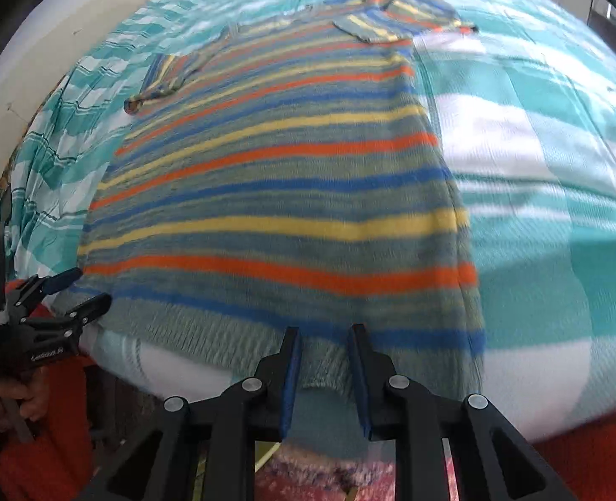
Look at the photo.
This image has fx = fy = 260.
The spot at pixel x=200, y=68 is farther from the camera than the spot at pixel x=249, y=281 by 16 centimetres.
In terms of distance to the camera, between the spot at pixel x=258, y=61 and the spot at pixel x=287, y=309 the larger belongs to the spot at pixel x=258, y=61.
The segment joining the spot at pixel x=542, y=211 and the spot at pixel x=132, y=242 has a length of 28 centimetres.
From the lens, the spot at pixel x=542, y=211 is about 9 centimetres away.
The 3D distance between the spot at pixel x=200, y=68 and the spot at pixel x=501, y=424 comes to 46 centimetres.
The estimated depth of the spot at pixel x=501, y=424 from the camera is 5 centimetres.
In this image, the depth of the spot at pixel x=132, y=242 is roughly 18 centimetres.
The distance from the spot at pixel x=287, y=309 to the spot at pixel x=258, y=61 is 28 centimetres.
